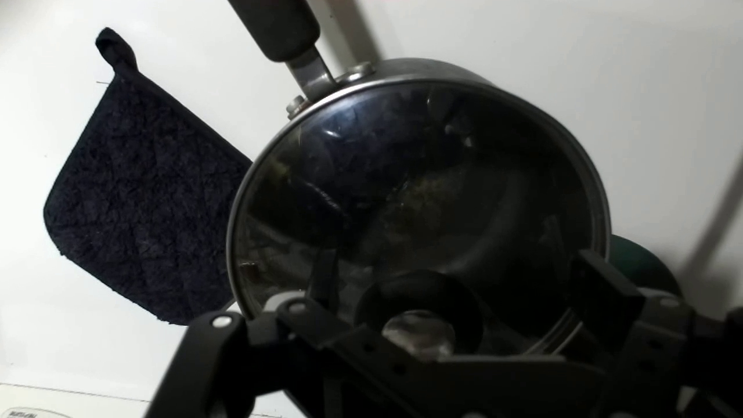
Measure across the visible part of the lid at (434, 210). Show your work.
True size ≈ 17.7 cm
Endpoints: (245, 179), (607, 240)
Size in pixels = √((607 − 245)² + (240 − 179)²) = 367 px
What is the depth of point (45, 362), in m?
0.401
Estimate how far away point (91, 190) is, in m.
0.319
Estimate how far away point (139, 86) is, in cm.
29.0
